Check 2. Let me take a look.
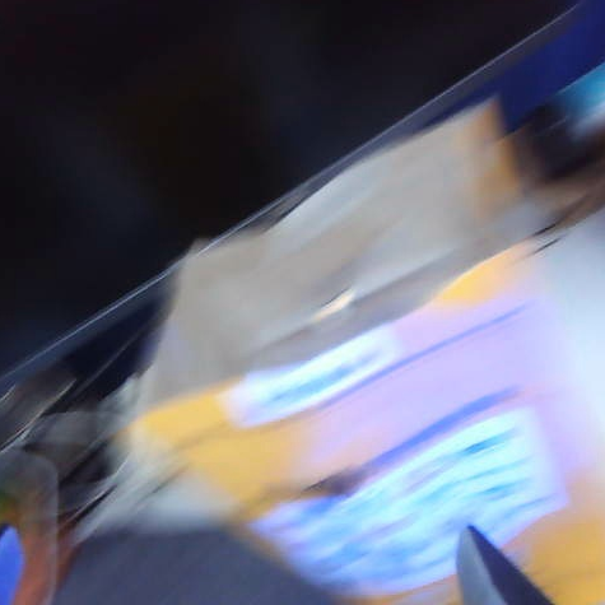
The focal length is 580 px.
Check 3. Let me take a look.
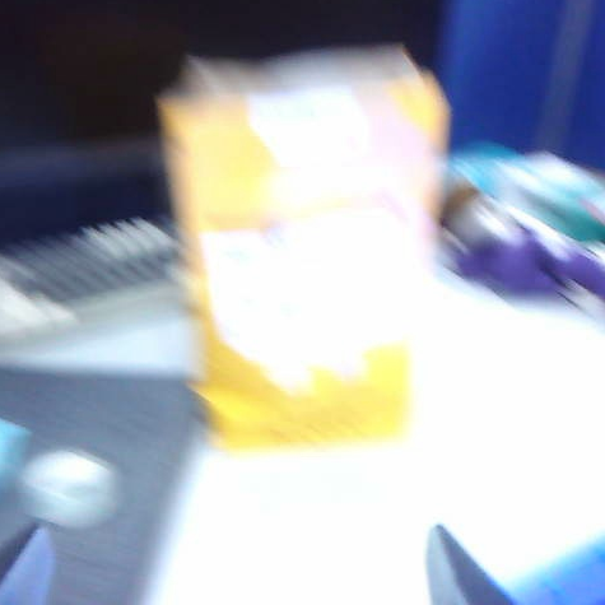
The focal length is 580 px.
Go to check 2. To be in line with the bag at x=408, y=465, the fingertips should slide 55 mm right.
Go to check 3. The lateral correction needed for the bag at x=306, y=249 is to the right.
